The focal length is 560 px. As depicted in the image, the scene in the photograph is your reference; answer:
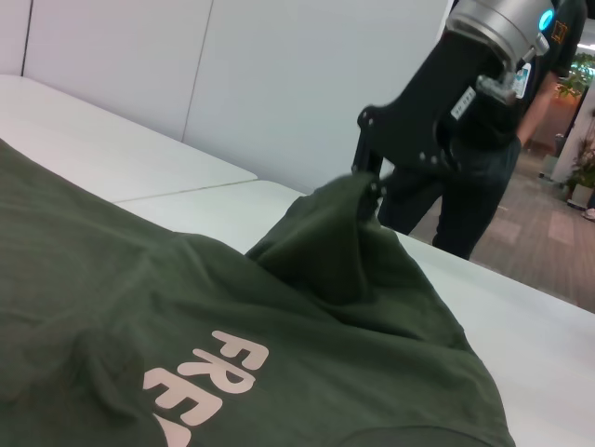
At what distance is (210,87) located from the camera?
1013 millimetres

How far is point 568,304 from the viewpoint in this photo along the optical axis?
2.532ft

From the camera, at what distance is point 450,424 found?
40.3cm

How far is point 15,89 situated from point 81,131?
0.777 ft

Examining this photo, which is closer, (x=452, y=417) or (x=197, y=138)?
(x=452, y=417)

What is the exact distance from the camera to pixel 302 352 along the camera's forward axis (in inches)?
17.37

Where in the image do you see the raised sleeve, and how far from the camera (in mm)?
(349, 209), 447 mm

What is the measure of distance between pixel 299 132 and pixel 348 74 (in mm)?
124

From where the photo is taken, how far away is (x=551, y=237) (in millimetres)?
4106

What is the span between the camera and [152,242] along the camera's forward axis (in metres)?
0.542

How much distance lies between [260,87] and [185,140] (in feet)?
0.599

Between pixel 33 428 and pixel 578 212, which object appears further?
pixel 578 212

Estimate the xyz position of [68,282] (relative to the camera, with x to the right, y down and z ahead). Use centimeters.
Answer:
(-17.6, 4.4, 44.9)

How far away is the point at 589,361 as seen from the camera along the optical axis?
604 millimetres

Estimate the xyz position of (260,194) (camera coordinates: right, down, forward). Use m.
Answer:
(-0.047, -0.050, 0.862)

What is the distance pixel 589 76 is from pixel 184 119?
19.538ft

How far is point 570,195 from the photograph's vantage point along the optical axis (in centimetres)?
542.8

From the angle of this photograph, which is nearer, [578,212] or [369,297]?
[369,297]
